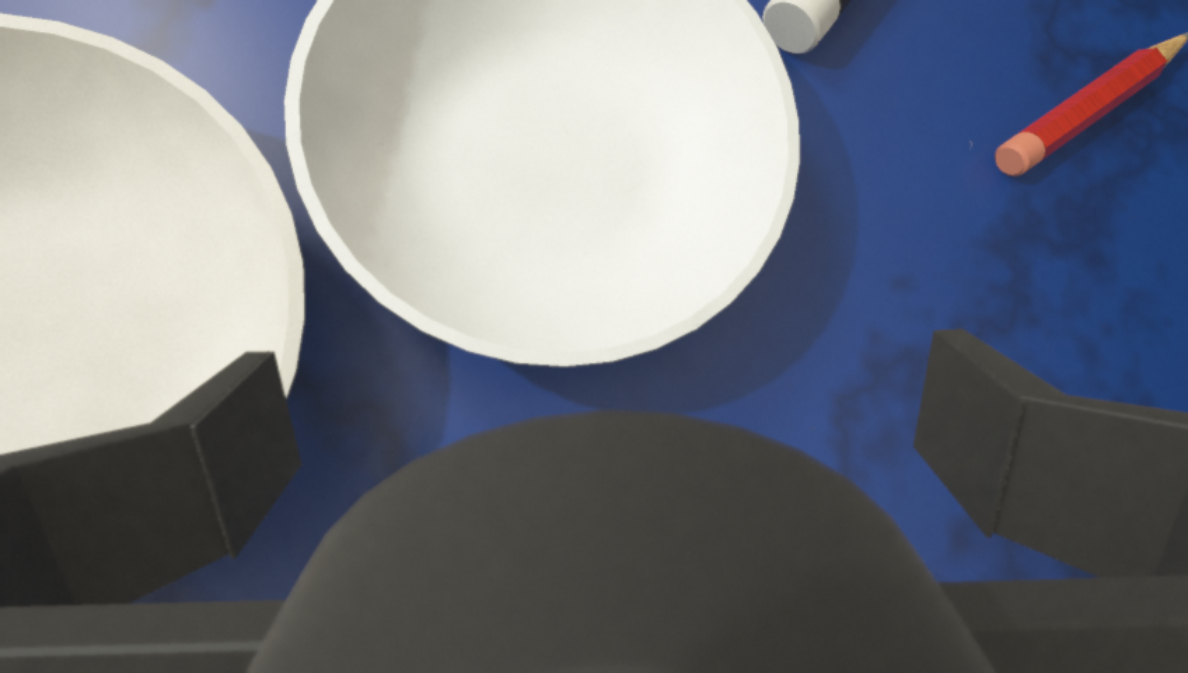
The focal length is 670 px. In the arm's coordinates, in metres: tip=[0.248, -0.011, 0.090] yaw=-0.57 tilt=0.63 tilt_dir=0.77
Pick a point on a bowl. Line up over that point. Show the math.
Bowl: pixel (544, 164)
Going straight down, the gripper lands at: (564, 428)
Offset right in the picture ~ -0.004 m
Offset up in the picture ~ 0.071 m
Picture right, in the arm's axes = (cos(yaw), sin(yaw)) = (cos(-0.57), sin(-0.57)) = (0.842, -0.540)
Picture up, in the arm's axes = (-sin(yaw), cos(yaw)) = (0.540, 0.842)
Move = offset right * picture right + offset up * picture up = -0.004 * (0.842, -0.540) + 0.071 * (0.540, 0.842) = (0.035, 0.062) m
New position = tip + move = (0.248, -0.011) + (0.035, 0.062) = (0.283, 0.051) m
Distance to move = sqrt(0.035**2 + 0.062**2) = 0.071 m
Lined up before the move (within 0.02 m)? 0.071 >= 0.02, so no
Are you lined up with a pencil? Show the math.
Pencil: pixel (1085, 107)
Going straight down, the gripper lands at: (564, 428)
Offset right in the picture ~ 0.162 m
Offset up in the picture ~ 0.096 m
Picture right, in the arm's axes = (cos(yaw), sin(yaw)) = (cos(-0.57), sin(-0.57)) = (0.842, -0.540)
Picture up, in the arm's axes = (-sin(yaw), cos(yaw)) = (0.540, 0.842)
Move = offset right * picture right + offset up * picture up = 0.162 * (0.842, -0.540) + 0.096 * (0.540, 0.842) = (0.188, -0.007) m
New position = tip + move = (0.248, -0.011) + (0.188, -0.007) = (0.436, -0.018) m
Distance to move = sqrt(0.188**2 + (-0.007)**2) = 0.188 m
Lined up (within 0.02 m)? 0.188 >= 0.02, so no
